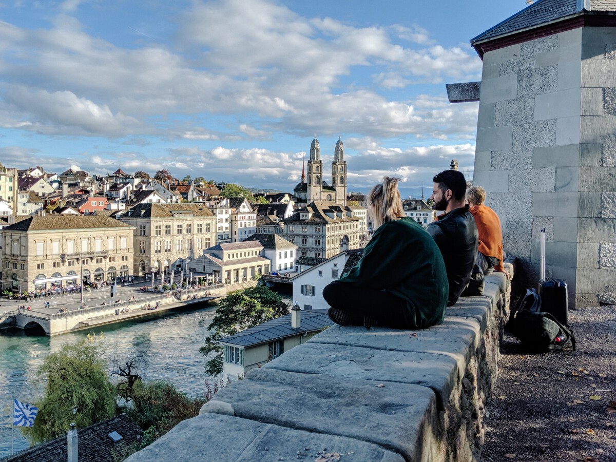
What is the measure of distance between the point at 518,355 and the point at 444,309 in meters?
1.90

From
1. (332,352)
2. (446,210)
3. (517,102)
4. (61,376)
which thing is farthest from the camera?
(61,376)

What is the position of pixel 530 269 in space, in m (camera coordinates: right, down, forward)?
(2.98, 0.51, 6.42)

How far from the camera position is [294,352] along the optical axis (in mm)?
2266

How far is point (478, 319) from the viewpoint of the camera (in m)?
2.98

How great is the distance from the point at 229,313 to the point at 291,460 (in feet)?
80.1

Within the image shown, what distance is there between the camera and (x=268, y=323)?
798 inches

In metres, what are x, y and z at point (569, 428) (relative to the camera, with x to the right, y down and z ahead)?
(1.50, 1.13, 2.76)

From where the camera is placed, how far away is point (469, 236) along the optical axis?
10.8 feet

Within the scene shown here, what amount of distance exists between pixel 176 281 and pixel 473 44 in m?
48.0

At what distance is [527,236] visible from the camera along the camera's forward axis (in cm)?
647

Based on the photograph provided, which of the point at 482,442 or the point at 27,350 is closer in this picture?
the point at 482,442

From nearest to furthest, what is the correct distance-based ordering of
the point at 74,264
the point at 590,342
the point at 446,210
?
the point at 446,210, the point at 590,342, the point at 74,264

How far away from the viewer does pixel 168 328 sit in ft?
113

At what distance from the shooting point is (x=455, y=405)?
2.09 m

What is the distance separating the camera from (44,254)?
44000 mm

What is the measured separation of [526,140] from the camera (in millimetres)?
6402

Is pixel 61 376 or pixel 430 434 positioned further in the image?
pixel 61 376

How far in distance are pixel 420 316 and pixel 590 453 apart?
1077 mm

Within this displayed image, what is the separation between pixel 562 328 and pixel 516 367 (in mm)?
661

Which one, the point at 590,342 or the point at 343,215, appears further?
the point at 343,215

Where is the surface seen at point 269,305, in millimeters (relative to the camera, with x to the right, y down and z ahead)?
(-2155, 4125, 26703)

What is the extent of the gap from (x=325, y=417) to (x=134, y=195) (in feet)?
265
